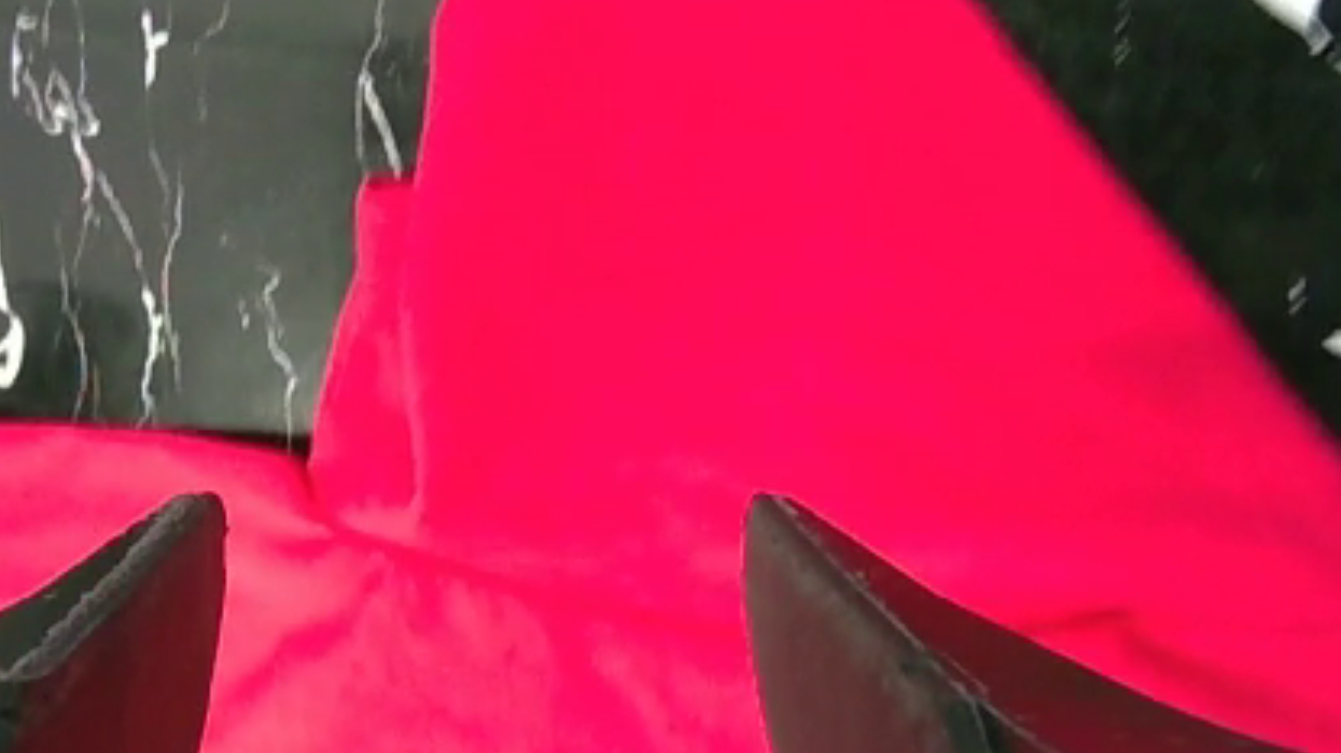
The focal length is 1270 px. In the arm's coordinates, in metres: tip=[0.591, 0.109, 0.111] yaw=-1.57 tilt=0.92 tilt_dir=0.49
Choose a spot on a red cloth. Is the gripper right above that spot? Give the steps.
Red cloth: pixel (744, 224)
Spot straight below the gripper: (755, 418)
Error right in the picture ≈ -0.002 m
Error up in the picture ≈ 0.035 m
Picture right, in the arm's axes = (cos(yaw), sin(yaw)) = (cos(-1.57), sin(-1.57)) = (0.001, -1.000)
Picture up, in the arm's axes = (-sin(yaw), cos(yaw)) = (1.000, 0.001)
Move = error right × picture right + error up × picture up = -0.002 × (0.001, -1.000) + 0.035 × (1.000, 0.001) = (0.035, 0.002) m
Target = tip + move = (0.591, 0.109) + (0.035, 0.002) = (0.626, 0.111) m
Length of the move = √(0.035² + 0.002²) = 0.035 m
Lined up (within 0.02 m)? 0.035 ≥ 0.02, so no
